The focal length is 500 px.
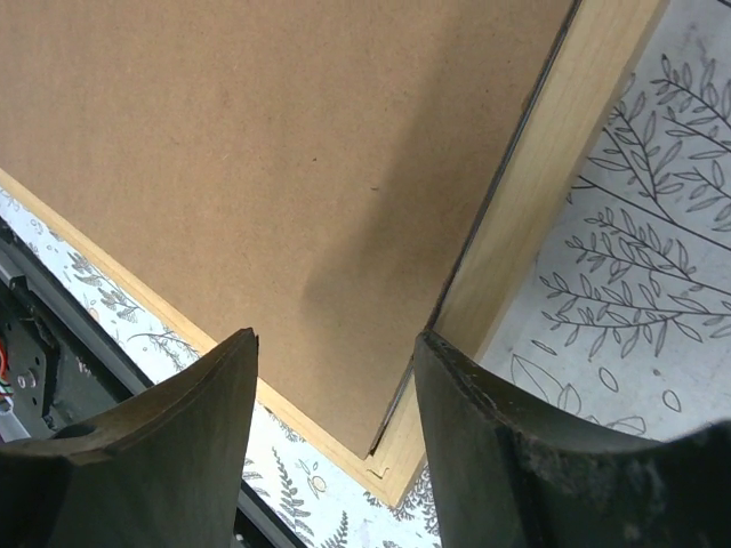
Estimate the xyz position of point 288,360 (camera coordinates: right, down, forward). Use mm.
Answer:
(-29, 33, 185)

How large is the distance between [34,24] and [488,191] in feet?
0.783

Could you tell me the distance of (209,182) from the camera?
0.618ft

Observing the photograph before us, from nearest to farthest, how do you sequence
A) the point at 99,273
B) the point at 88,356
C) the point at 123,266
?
the point at 123,266 → the point at 99,273 → the point at 88,356

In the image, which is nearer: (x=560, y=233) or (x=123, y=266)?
(x=560, y=233)

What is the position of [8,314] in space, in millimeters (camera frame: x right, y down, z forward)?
(-252, 29, 332)

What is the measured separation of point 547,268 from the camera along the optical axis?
0.475ft

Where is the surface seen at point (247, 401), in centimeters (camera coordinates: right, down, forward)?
(-3.2, 3.4, 12.9)

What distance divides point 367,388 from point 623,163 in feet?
0.332

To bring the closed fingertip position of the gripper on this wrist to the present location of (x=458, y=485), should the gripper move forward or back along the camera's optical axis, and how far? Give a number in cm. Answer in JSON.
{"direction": "back", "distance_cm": 5.5}

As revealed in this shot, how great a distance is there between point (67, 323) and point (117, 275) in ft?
0.389

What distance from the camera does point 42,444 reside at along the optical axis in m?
0.062

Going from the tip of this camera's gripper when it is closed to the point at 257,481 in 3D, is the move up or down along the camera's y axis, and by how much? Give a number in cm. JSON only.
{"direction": "down", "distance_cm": 8.1}

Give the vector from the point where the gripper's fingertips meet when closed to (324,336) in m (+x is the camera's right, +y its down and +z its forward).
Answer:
(-0.005, 0.002, 0.024)

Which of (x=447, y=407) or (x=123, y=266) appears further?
(x=123, y=266)

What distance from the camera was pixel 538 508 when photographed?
5.7 centimetres

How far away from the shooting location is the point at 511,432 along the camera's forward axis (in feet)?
0.239

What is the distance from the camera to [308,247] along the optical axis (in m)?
0.169

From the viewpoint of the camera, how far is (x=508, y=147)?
0.419 feet

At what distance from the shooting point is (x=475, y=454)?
0.083m

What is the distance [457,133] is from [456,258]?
3.4 centimetres

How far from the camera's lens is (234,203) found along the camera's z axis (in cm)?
18.4

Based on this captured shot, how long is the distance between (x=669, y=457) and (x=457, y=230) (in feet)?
0.338

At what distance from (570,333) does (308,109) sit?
10.5cm

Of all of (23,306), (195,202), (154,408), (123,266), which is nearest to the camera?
(154,408)

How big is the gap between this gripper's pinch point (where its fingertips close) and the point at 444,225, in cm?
4.7

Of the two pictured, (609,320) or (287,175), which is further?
(287,175)
